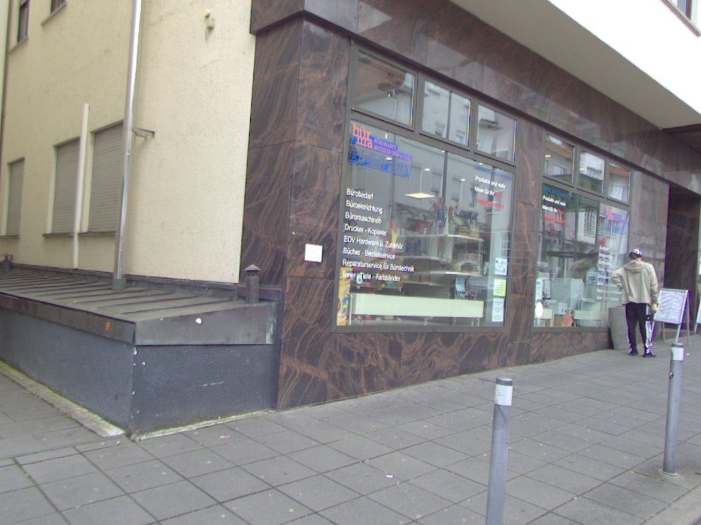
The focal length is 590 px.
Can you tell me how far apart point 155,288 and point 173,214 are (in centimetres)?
90

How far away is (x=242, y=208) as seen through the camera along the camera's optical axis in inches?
236

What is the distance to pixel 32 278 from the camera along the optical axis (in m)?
9.27

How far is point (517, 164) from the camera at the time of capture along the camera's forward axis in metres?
8.20

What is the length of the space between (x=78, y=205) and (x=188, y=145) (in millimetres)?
3278

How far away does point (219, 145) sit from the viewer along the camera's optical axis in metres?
6.32

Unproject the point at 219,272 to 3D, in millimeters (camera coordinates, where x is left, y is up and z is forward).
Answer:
(1396, -106, 6194)

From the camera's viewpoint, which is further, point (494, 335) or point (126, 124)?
point (494, 335)

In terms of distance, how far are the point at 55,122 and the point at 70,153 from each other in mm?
903

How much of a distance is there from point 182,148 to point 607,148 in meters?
6.99

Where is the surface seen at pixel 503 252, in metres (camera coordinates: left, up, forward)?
(-2.06, 0.14, 8.39)

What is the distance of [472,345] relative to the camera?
7491 mm

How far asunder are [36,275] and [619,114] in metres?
10.2

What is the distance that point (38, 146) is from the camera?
35.1 feet

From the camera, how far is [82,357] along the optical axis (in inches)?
203

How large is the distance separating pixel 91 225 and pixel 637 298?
346 inches

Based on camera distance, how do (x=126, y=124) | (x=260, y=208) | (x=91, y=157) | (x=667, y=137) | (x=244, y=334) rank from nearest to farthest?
(x=244, y=334)
(x=260, y=208)
(x=126, y=124)
(x=91, y=157)
(x=667, y=137)

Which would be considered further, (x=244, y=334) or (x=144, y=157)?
(x=144, y=157)

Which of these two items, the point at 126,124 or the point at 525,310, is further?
the point at 525,310

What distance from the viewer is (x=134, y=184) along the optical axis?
25.3ft

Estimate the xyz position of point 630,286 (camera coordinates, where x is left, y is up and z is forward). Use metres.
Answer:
(-4.49, -0.38, 10.18)

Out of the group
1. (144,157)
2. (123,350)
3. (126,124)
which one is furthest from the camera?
(144,157)

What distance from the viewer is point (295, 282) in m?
5.46
